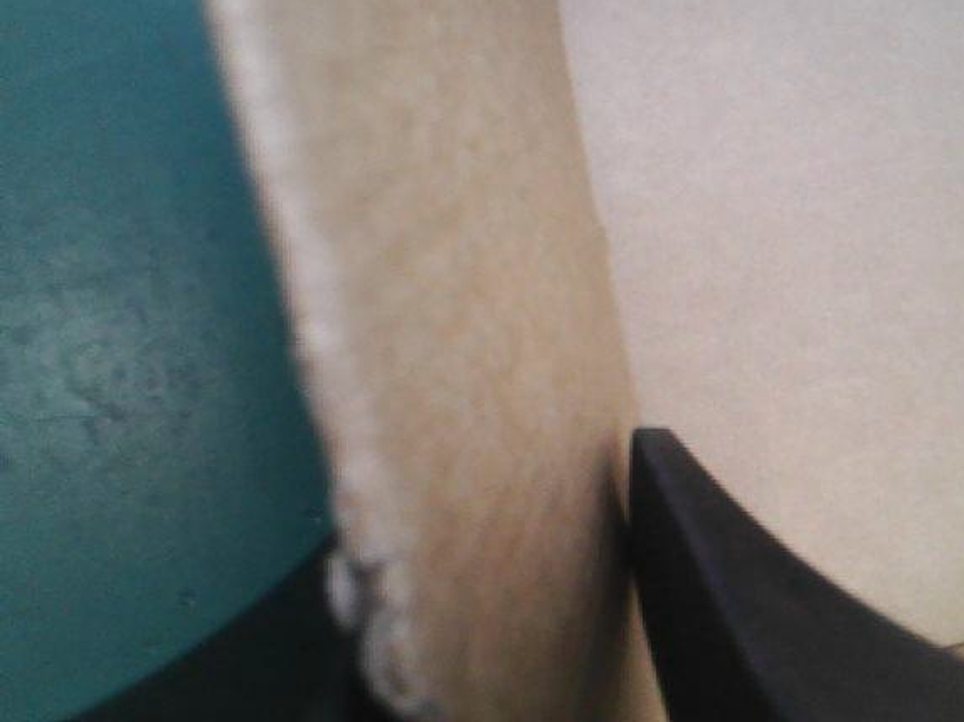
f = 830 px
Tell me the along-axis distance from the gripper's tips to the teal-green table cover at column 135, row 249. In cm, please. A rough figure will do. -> 4 cm
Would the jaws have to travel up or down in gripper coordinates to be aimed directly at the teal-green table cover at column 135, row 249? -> Up
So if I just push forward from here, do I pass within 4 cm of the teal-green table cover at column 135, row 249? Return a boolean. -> False
